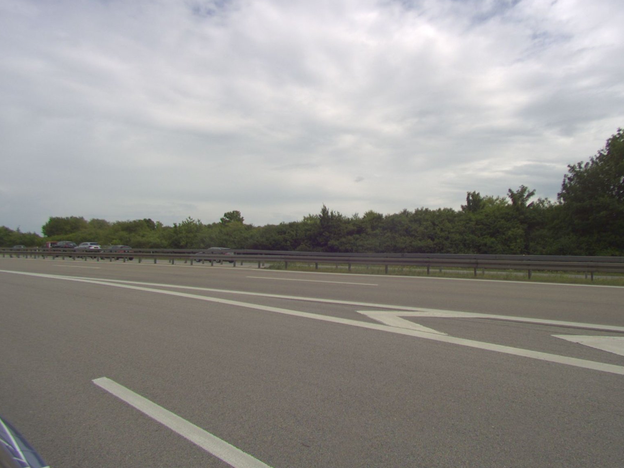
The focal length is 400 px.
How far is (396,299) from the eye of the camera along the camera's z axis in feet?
32.2

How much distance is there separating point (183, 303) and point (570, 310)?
848 centimetres

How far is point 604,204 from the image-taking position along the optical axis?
28956 millimetres

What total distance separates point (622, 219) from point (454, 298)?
26.8 metres

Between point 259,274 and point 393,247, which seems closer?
point 259,274

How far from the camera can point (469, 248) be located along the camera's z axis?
3554 centimetres

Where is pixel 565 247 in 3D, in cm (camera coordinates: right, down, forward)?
(1958, 101, 3030)

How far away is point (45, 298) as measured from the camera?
37.0 feet

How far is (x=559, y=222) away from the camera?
32.2m

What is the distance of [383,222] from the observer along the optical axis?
42279mm

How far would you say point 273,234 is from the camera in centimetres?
4859

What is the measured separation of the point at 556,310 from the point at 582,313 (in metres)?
0.46

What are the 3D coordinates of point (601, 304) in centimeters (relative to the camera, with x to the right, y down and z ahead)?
(630, 150, 853)

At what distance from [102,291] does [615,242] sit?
1302 inches

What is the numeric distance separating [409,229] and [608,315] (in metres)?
33.6

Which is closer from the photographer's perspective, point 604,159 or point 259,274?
point 259,274

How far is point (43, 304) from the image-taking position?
10.1 m

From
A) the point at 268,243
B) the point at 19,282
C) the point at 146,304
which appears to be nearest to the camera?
the point at 146,304

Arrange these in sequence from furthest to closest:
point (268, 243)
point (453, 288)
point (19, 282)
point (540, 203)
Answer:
point (268, 243) → point (540, 203) → point (19, 282) → point (453, 288)

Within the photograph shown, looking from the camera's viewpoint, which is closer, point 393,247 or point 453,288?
point 453,288

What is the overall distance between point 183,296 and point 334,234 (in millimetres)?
32764

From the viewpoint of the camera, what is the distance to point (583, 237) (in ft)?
105

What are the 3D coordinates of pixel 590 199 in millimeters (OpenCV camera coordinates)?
(21819, -2623, 30726)
